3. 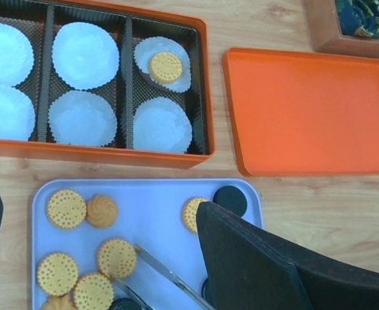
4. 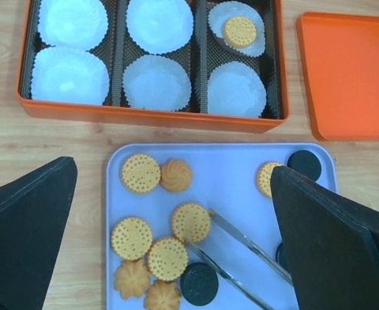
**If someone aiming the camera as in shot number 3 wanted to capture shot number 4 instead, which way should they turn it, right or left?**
Left.

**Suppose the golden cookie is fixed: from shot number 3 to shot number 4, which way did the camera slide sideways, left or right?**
Left.

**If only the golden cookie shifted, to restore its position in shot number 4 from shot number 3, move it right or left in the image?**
Right.

